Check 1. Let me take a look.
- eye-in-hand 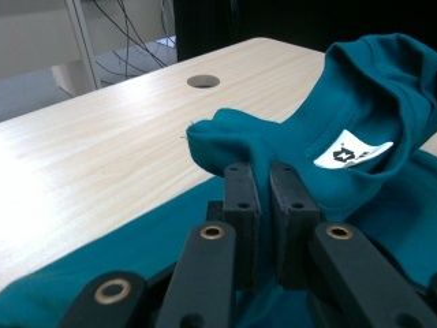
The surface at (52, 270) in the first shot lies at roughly 20.0 cm from the camera.
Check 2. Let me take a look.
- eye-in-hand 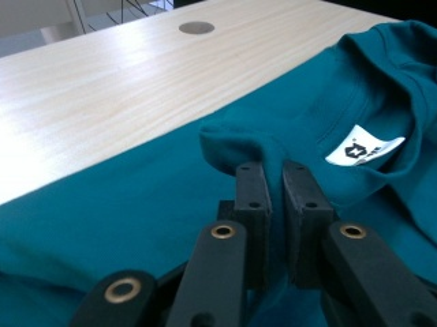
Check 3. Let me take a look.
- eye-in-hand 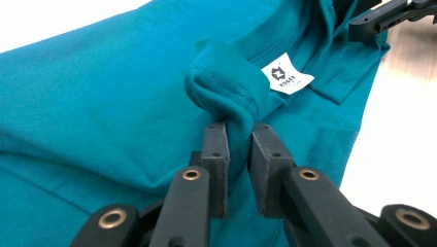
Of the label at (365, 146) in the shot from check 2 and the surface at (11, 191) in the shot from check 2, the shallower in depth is the label at (365, 146) in the shot from check 2.
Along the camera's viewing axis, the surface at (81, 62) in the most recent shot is 17.7 cm out.
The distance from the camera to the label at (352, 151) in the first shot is 13.9 cm.
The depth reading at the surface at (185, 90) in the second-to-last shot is 29.4 cm.
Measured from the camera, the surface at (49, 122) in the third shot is 13.7 cm away.
